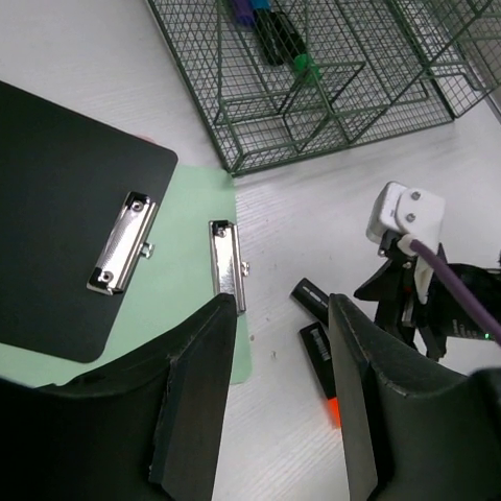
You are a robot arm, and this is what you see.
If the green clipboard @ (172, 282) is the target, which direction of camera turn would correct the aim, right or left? left
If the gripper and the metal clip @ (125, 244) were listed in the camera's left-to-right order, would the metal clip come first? yes
